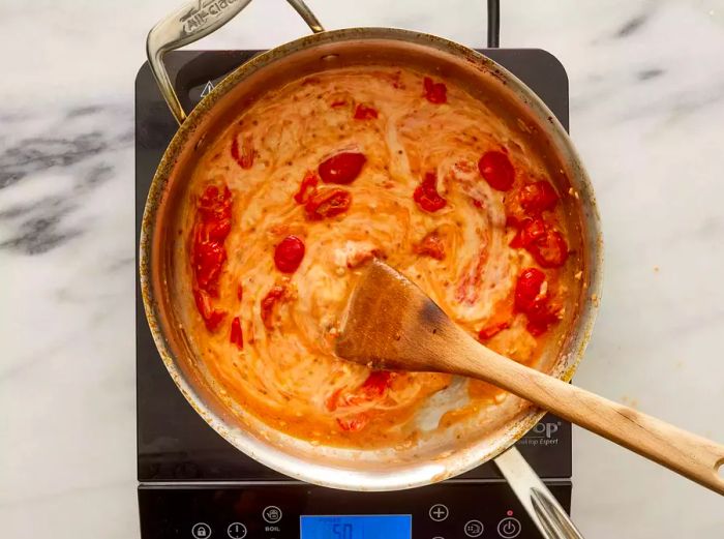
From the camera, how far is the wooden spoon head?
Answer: 0.733 m
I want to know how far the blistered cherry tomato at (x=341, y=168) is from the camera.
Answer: 0.764 m
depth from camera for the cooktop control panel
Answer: 0.767 m
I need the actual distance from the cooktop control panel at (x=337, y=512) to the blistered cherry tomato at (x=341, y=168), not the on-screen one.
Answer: 0.221 m
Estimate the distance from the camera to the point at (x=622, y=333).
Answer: 0.817 m
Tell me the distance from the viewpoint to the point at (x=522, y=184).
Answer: 0.763 m
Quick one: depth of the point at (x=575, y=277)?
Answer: 0.749 m
